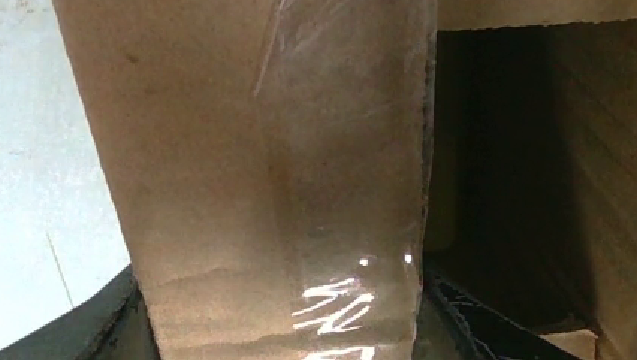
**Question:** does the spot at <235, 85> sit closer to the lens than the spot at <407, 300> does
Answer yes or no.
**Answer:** yes

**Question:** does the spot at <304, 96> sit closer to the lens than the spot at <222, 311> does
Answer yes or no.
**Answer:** yes

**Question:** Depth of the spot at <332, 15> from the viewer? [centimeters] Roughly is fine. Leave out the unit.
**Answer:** 8

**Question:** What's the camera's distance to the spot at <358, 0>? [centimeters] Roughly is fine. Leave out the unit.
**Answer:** 8

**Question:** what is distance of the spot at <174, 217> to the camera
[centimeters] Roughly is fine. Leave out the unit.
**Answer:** 10

